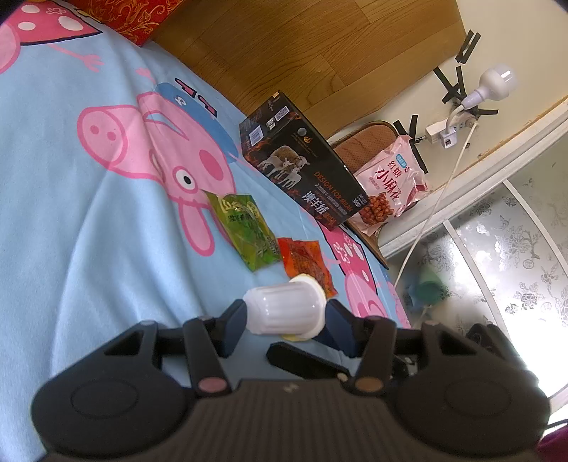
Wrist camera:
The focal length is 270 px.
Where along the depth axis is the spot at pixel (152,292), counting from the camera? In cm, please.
Roughly 11.5cm

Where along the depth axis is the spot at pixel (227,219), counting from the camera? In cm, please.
Roughly 18.1cm

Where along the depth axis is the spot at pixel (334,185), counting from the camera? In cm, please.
Roughly 35.9cm

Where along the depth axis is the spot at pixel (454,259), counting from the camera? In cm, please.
Roughly 69.7cm

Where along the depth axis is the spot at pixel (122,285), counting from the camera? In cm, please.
Roughly 10.3cm

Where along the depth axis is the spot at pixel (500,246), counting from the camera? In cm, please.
Roughly 60.5cm

